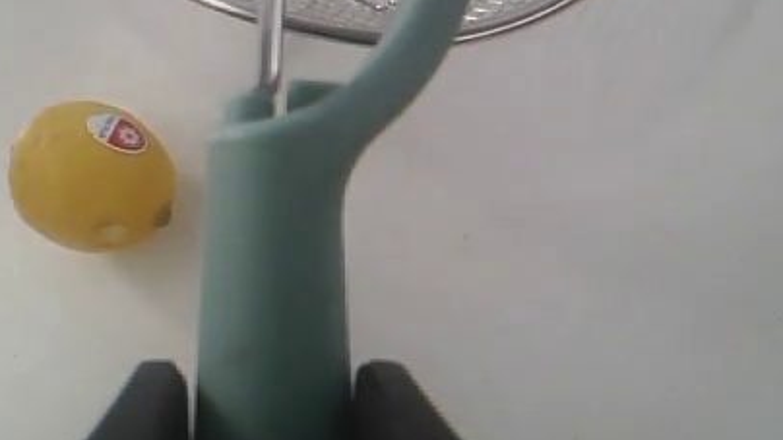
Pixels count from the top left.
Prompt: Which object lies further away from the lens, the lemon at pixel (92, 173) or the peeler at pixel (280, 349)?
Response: The lemon

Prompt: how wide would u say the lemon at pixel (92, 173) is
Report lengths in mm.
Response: 61 millimetres

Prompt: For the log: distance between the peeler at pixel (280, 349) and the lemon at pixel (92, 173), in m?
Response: 0.236 metres

